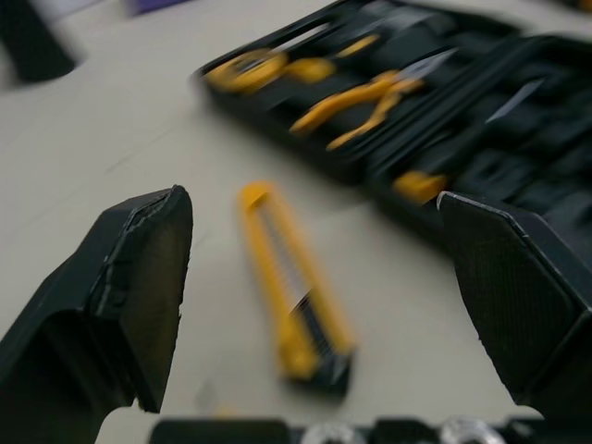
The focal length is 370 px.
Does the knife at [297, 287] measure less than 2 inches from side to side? Yes.
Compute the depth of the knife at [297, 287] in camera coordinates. 20.1 centimeters.
